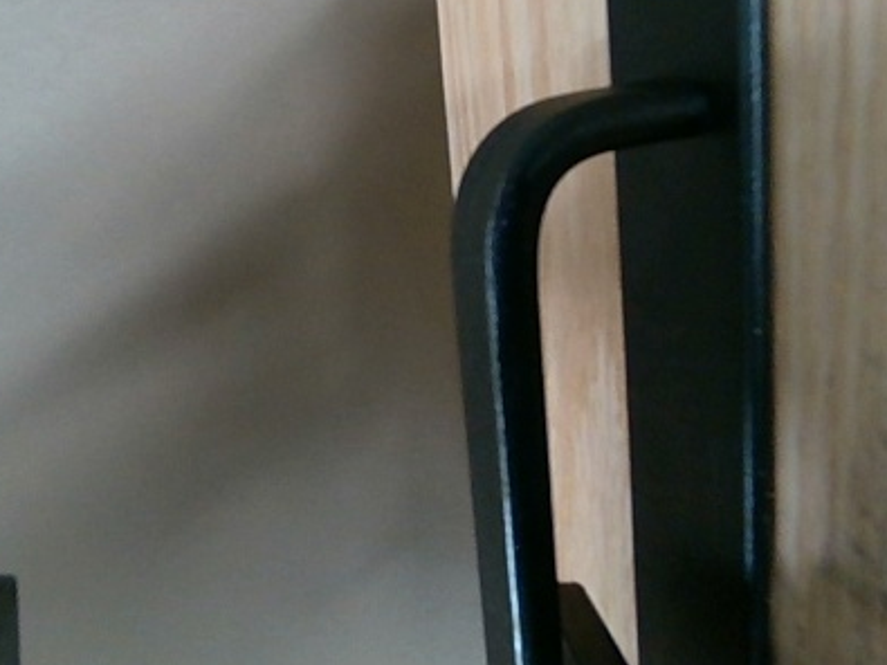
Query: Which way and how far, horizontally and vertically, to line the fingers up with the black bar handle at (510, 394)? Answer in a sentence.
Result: Shift 0.034 meters right and 0.046 meters up.
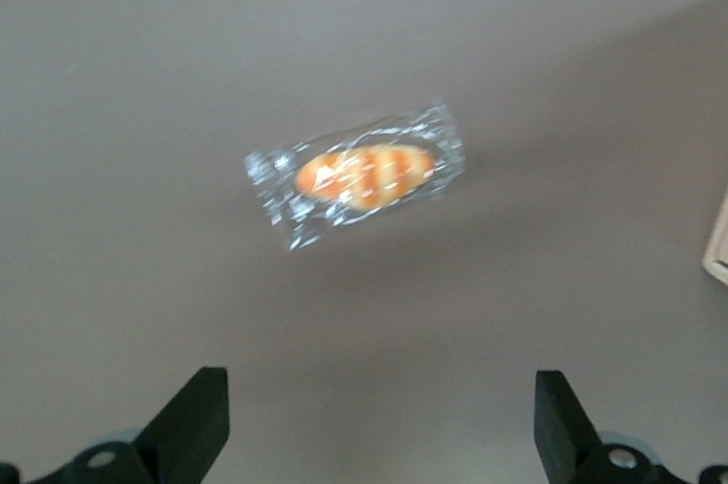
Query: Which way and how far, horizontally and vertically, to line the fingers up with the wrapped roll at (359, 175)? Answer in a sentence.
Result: Shift 0.037 meters left and 0.009 meters up.
